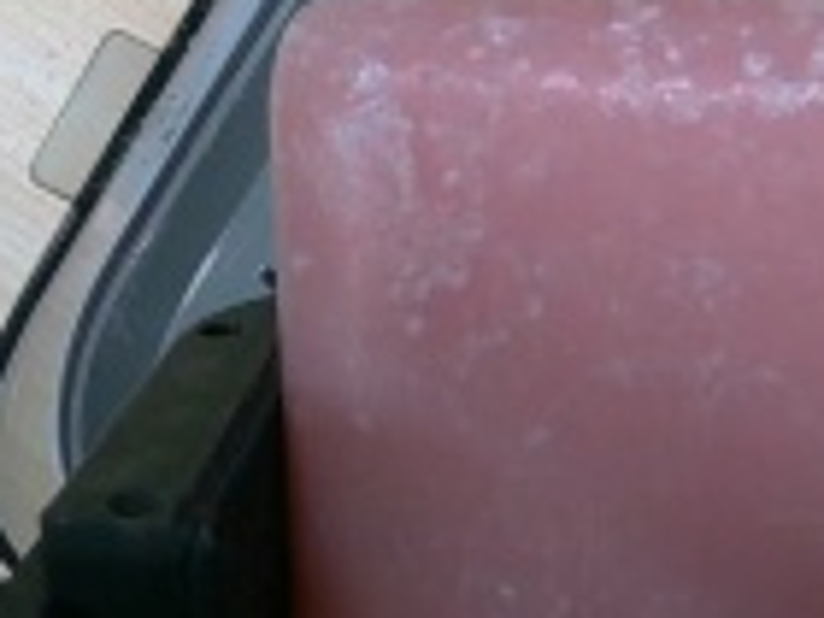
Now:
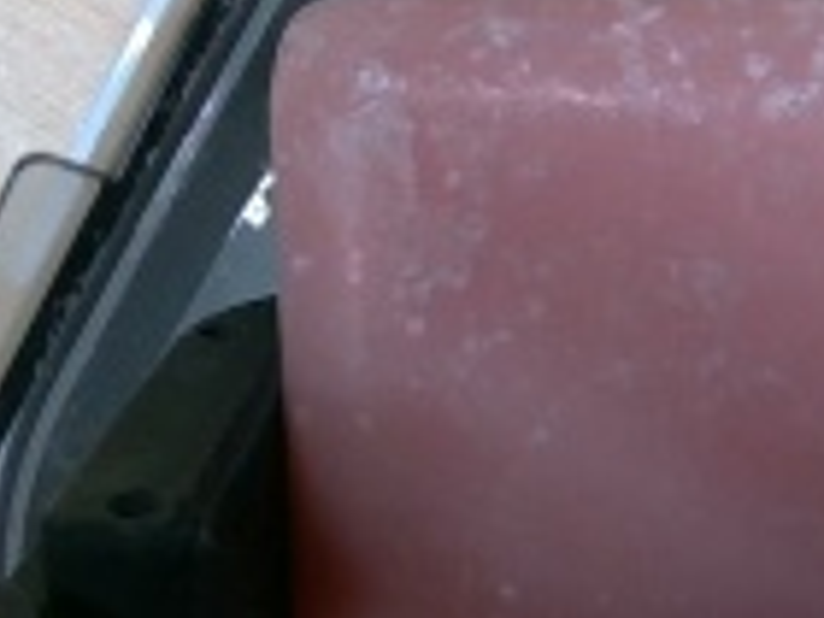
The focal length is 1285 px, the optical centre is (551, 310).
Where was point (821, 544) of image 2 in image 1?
moved
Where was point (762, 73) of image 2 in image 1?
moved
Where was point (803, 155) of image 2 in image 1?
moved
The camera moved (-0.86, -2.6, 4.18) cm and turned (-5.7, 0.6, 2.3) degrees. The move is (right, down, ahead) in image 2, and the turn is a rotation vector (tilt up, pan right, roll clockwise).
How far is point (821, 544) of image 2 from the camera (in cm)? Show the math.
Match in image 1: it moved, so can't triangulate
Depth ≈ 7.3 cm
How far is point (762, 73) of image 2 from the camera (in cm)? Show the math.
Match in image 1: it moved, so can't triangulate
Depth ≈ 6.8 cm
